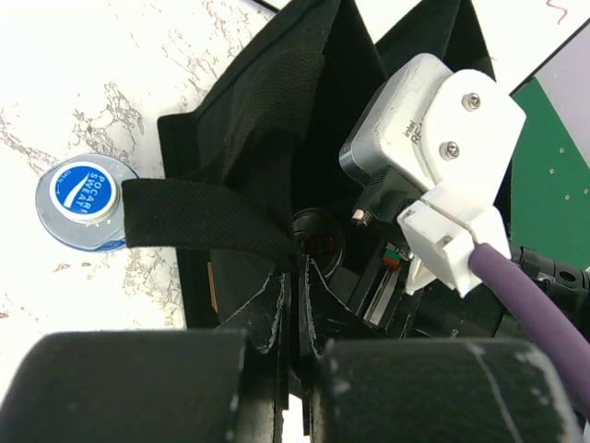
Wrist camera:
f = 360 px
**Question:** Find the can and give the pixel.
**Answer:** I'd need a view that shows the can, and this one doesn't.

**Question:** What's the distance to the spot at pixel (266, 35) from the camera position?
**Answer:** 207 mm from the camera.

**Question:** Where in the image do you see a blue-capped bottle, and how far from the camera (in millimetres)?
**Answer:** (84, 197), 178 mm

